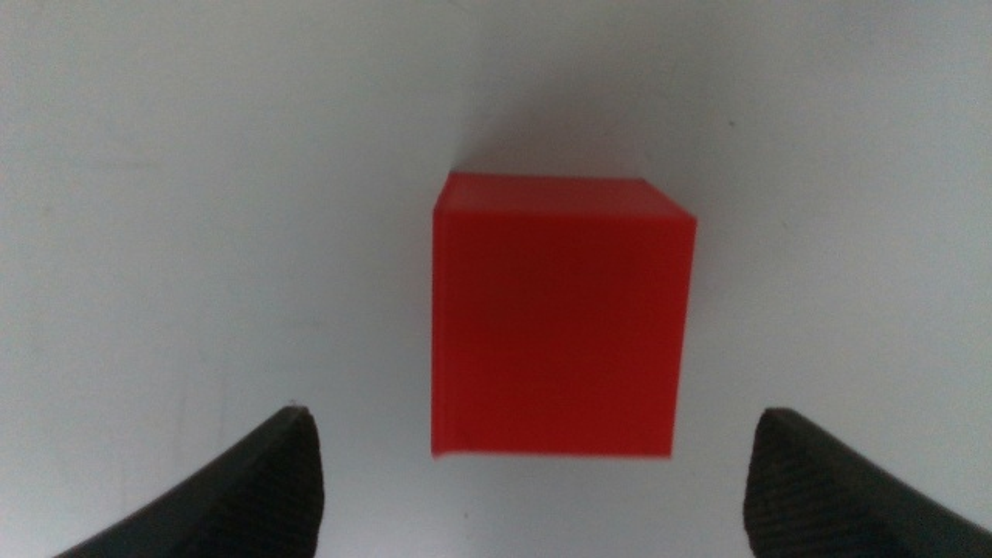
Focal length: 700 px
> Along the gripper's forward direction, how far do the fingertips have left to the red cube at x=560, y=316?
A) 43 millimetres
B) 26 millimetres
B) 26 millimetres
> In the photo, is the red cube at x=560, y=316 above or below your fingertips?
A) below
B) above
B) above
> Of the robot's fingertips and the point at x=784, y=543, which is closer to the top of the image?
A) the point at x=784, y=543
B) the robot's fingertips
B) the robot's fingertips
